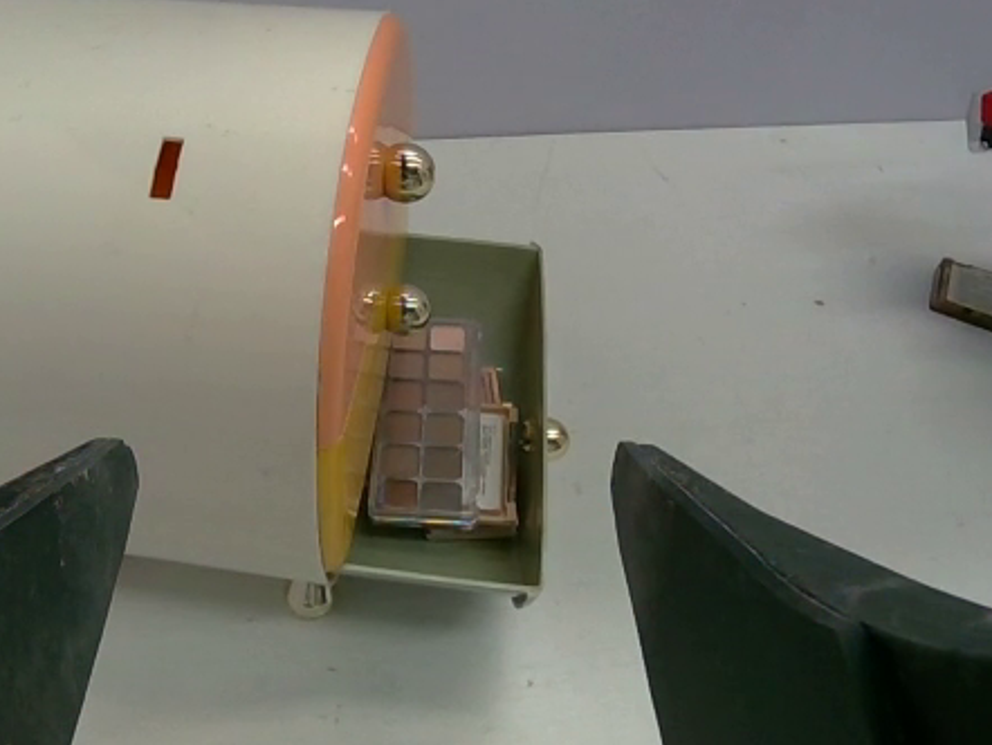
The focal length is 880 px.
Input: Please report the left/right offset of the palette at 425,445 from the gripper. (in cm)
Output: 1.6 to the right
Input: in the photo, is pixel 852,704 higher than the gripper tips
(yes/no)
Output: no
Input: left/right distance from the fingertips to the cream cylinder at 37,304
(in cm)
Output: 11.2 to the left
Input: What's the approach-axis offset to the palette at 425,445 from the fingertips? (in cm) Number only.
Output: 16.6
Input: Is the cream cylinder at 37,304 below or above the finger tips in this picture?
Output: above
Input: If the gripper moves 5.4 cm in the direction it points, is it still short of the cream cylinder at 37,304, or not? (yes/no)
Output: yes
